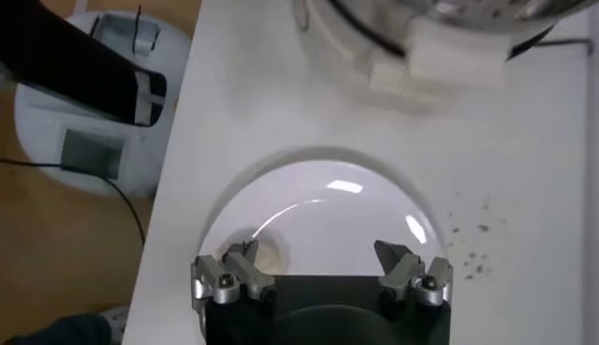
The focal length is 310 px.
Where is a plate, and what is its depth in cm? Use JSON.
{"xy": [323, 210], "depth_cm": 40.1}
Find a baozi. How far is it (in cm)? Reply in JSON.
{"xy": [267, 255], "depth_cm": 38.9}
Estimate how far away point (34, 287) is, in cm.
105.0
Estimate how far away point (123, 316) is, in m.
1.012
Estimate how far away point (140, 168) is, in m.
0.894
